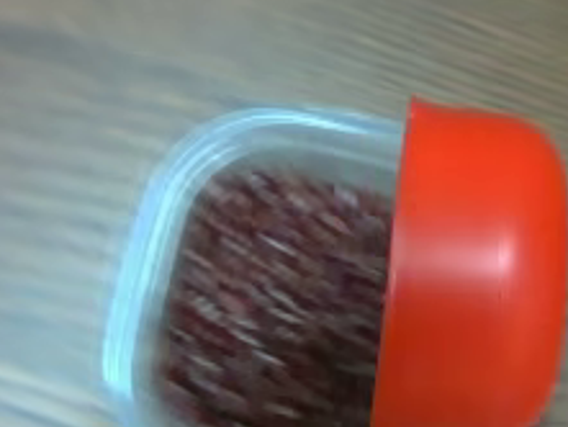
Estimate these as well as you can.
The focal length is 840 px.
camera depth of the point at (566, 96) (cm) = 33.5
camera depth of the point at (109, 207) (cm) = 31.2
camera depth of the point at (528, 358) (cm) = 12.7
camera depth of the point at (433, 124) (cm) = 13.8
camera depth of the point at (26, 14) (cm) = 32.0
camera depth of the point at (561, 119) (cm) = 33.3
